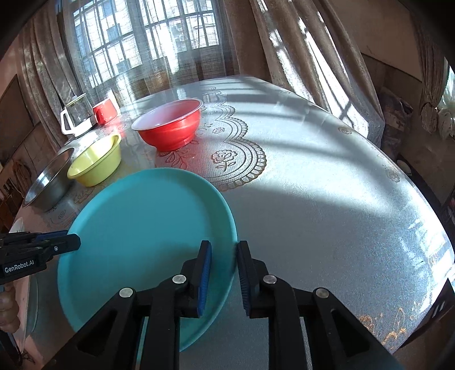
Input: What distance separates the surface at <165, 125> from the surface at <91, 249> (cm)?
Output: Just about 17.5 cm.
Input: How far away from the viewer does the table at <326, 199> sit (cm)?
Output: 15.2 cm.
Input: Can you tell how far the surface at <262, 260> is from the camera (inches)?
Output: Looks like 4.9 in.
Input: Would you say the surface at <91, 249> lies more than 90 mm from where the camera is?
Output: Yes
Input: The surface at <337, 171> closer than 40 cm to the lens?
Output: Yes
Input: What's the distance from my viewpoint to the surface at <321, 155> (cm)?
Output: The camera is 19.8 cm from the surface at <321, 155>.
